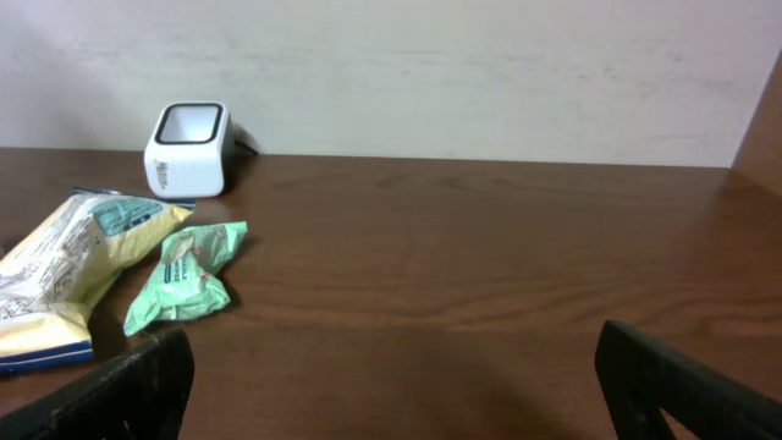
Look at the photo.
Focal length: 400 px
- gap between jaw tips and the snack bag at (183,293) (cm)?
- 26.0 cm
